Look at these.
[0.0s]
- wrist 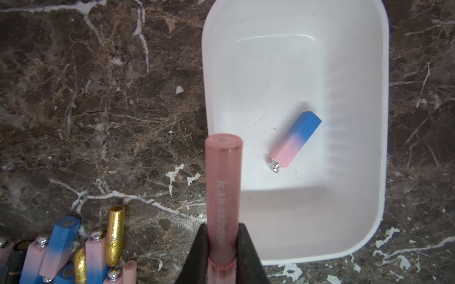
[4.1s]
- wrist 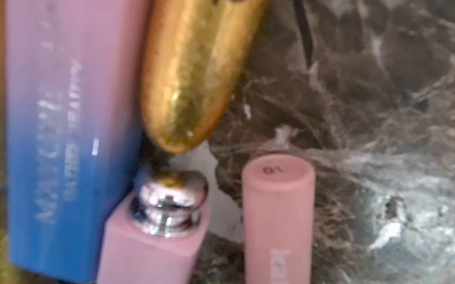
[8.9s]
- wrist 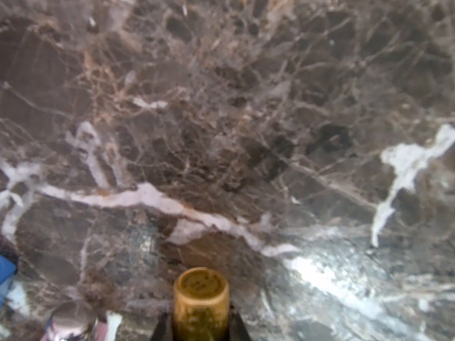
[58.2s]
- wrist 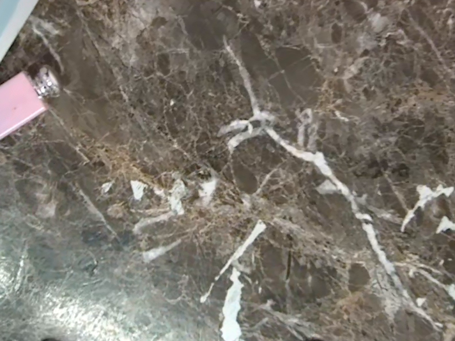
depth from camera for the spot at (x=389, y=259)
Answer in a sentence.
The camera's distance to the spot at (x=389, y=259) comes out to 29.3 cm.
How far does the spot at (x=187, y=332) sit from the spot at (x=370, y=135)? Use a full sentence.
A string stretched from the spot at (x=370, y=135) to the spot at (x=187, y=332) would measure 15.4 cm.
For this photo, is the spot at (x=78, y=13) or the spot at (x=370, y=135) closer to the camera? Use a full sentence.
Between the spot at (x=78, y=13) and the spot at (x=370, y=135), the one more in the foreground is the spot at (x=78, y=13).
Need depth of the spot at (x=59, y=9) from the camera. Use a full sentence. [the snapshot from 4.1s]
As far as I can tell, the spot at (x=59, y=9) is 5.5 cm from the camera.
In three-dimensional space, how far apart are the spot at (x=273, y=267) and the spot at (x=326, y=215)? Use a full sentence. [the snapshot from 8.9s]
The straight-line distance between the spot at (x=273, y=267) and the spot at (x=326, y=215) is 2.4 cm.
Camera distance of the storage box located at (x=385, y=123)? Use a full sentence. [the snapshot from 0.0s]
The range from the camera to the storage box located at (x=385, y=123) is 14.7 cm.
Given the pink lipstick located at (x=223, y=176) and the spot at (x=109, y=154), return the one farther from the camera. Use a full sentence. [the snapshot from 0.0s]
Of the pink lipstick located at (x=223, y=176) and the spot at (x=109, y=154), the one farther from the camera is the spot at (x=109, y=154).
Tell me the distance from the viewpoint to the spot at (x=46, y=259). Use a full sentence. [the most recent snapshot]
The camera sees the spot at (x=46, y=259) at a depth of 22.3 cm.
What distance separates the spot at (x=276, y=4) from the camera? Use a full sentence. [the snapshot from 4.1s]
The z-distance from the camera to the spot at (x=276, y=4) is 6.6 cm.
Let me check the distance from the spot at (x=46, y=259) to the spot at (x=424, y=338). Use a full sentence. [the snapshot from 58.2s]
The spot at (x=46, y=259) and the spot at (x=424, y=338) sit about 24.8 cm from each other.
